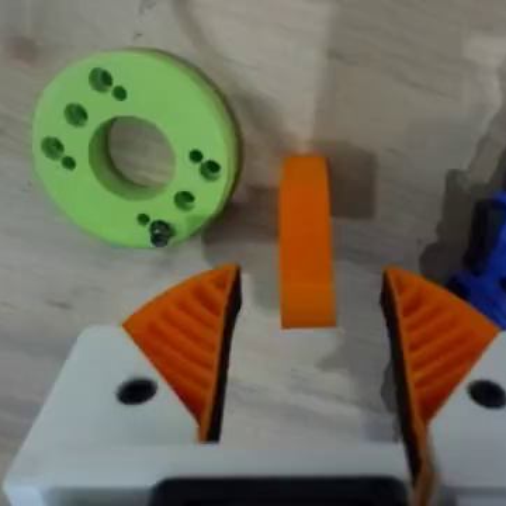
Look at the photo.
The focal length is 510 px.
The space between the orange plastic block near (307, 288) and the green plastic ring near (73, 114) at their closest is 2.1cm.
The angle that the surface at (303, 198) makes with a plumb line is 18°.
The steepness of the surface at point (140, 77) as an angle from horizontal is 3°.
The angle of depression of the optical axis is 64°.
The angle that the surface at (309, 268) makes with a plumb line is 38°.
